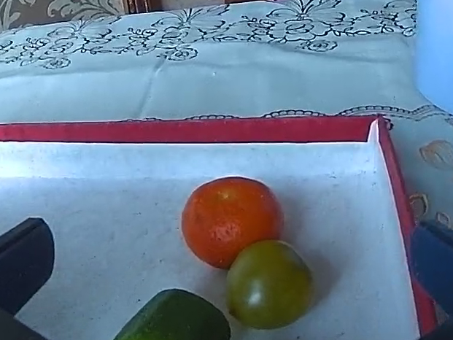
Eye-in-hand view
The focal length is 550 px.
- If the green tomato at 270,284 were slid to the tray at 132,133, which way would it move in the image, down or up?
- Up
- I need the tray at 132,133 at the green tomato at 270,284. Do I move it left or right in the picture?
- Right
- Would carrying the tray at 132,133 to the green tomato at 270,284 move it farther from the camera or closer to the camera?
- Closer
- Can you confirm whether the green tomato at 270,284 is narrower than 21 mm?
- No
